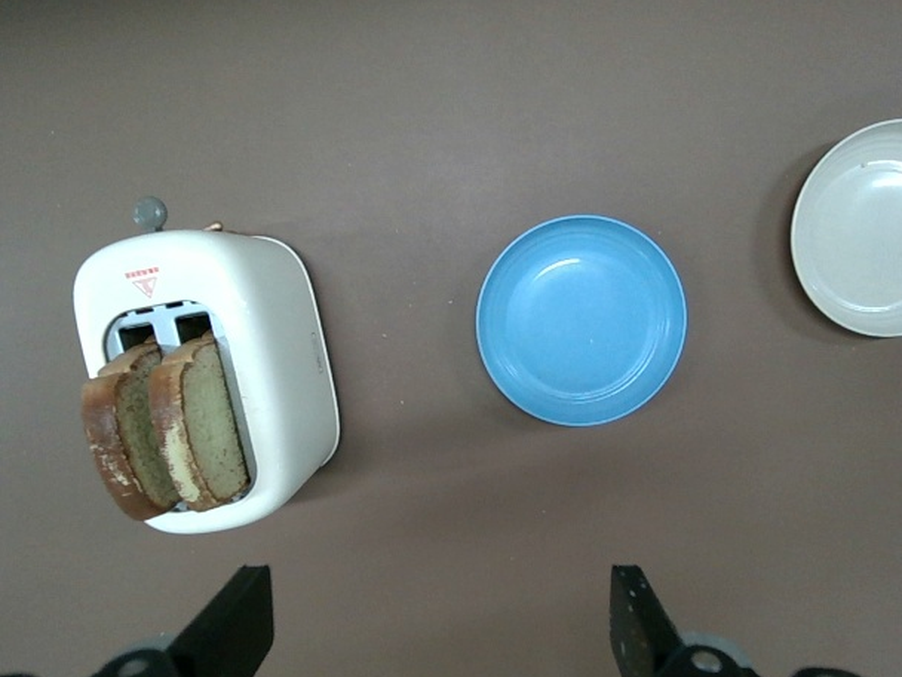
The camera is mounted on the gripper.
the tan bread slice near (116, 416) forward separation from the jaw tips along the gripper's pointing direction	7 in.
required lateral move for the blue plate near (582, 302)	Right.
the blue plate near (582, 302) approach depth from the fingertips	16 in.
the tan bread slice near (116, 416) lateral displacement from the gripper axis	Left 8 in.
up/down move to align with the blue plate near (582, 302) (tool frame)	Up 3 in.
